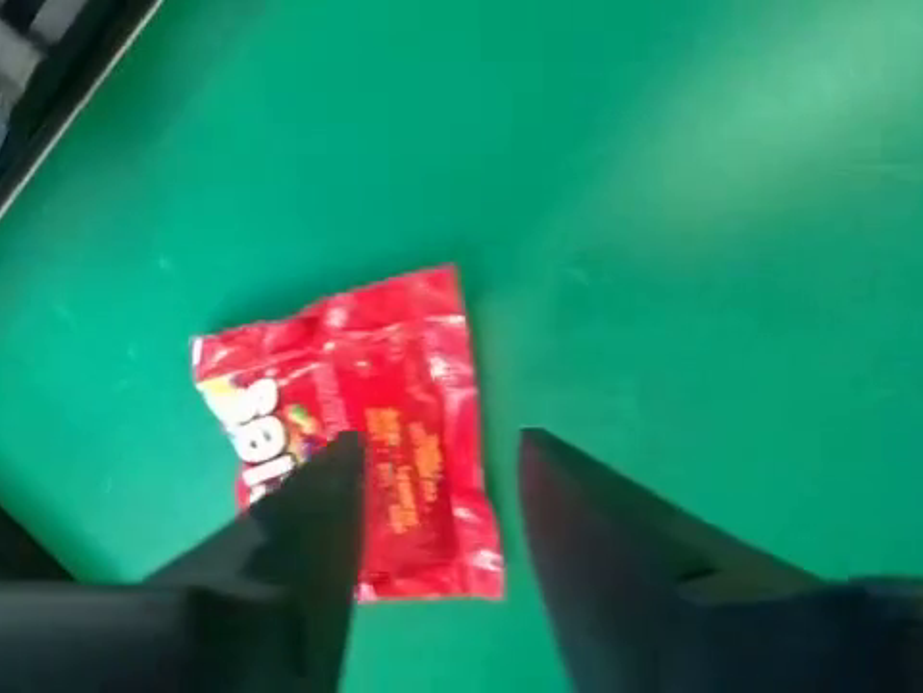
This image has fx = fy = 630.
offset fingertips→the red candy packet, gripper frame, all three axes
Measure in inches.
0.7 inches left / 0.2 inches up / 1.2 inches forward
